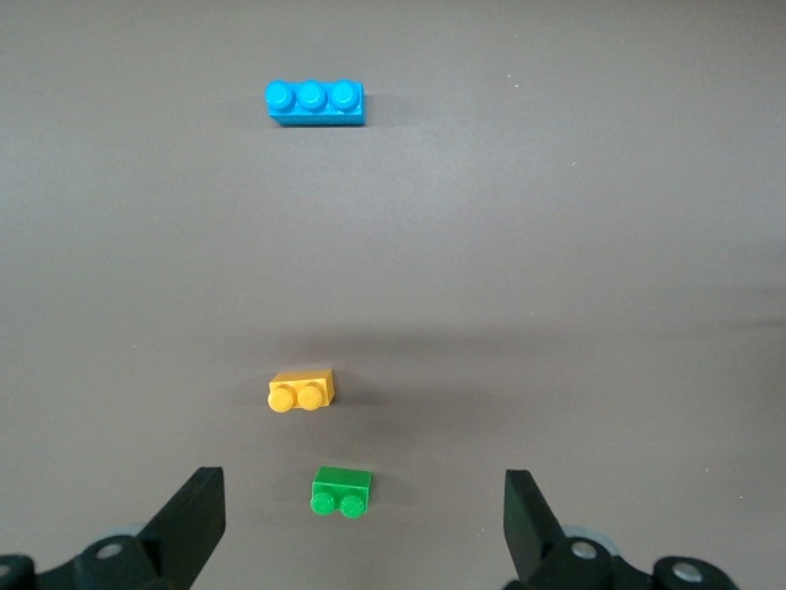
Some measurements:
Prompt: To place a caption next to the green brick at (339, 488) outside the gap between the green brick at (339, 488) and the gripper, should it sit to the right or left of the green brick at (339, 488)?
Response: left

Prompt: If you rotated this photo by 180 degrees, would the yellow block at (307, 390) be the higher of the two, compared with the green brick at (339, 488)?
Response: no

